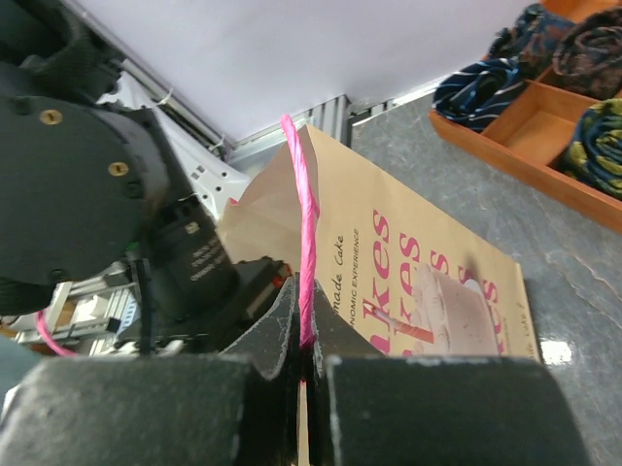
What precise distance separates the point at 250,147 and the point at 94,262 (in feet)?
2.392

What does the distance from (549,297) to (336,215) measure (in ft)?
0.928

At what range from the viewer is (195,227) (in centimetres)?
19.7

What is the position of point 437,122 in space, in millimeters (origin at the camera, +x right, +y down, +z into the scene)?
(168, -145, 494)

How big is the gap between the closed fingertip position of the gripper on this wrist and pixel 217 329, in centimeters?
6.0

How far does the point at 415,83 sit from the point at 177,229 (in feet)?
1.937

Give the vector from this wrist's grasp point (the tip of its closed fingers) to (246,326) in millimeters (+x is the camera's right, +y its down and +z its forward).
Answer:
(-32, 29, 53)

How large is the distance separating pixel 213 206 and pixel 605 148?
401 millimetres

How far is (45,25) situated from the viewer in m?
0.163

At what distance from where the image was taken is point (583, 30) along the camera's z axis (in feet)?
1.301

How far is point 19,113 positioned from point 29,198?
0.077 ft

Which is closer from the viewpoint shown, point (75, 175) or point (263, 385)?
point (263, 385)

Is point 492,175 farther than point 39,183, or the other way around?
point 492,175

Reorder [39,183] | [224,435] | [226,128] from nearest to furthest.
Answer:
[224,435] → [39,183] → [226,128]

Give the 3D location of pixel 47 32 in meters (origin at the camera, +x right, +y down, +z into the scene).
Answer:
(-0.114, -0.087, 0.163)

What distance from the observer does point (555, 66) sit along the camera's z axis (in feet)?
1.305

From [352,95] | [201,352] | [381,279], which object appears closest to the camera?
[201,352]

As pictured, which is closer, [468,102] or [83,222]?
[83,222]

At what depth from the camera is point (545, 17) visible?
1.366 feet

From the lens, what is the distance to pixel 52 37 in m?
0.165

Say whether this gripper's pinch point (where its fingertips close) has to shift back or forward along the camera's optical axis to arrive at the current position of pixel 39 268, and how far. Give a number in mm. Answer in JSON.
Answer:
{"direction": "back", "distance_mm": 37}

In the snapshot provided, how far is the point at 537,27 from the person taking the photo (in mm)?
414

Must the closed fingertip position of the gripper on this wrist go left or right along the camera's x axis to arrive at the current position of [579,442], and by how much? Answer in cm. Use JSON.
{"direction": "right", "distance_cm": 2.4}

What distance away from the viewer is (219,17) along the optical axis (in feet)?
1.991

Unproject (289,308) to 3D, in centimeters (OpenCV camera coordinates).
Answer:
(-0.6, 2.1, 10.9)

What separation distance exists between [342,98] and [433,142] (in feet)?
0.791

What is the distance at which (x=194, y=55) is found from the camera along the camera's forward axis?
2.212 ft
